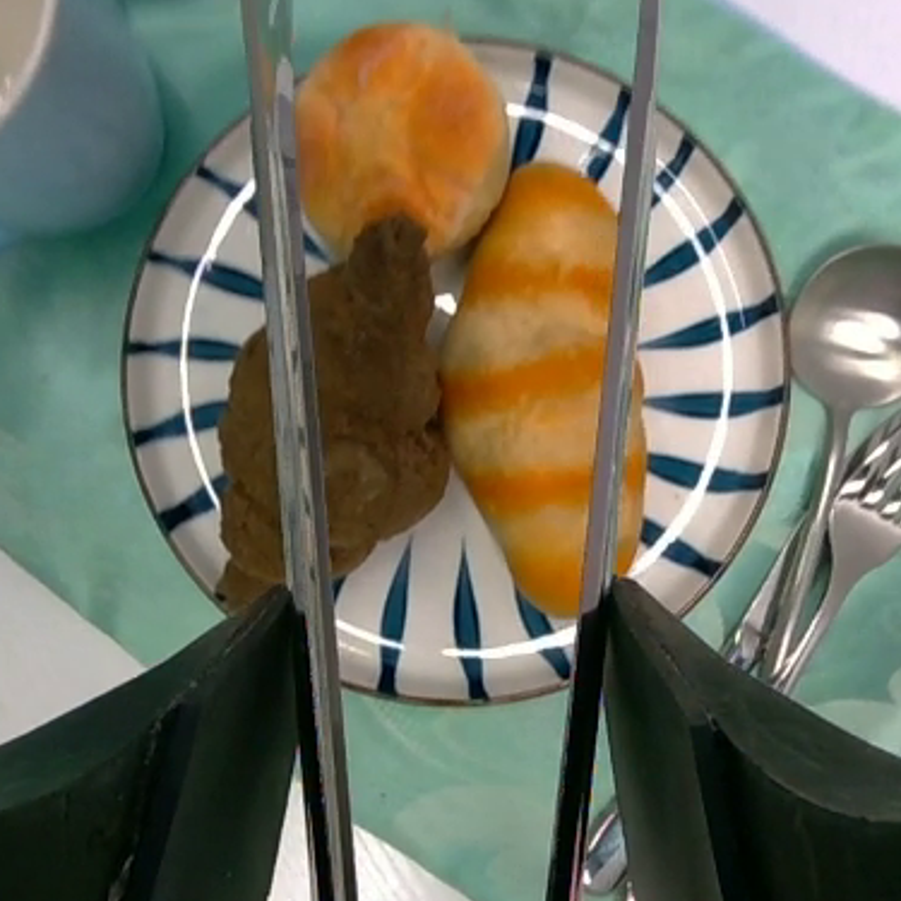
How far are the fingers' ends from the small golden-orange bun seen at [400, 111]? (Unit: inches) 6.2 in
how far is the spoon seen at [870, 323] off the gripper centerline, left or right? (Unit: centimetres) 12.0 cm right
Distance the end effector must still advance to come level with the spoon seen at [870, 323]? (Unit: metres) 0.134 m
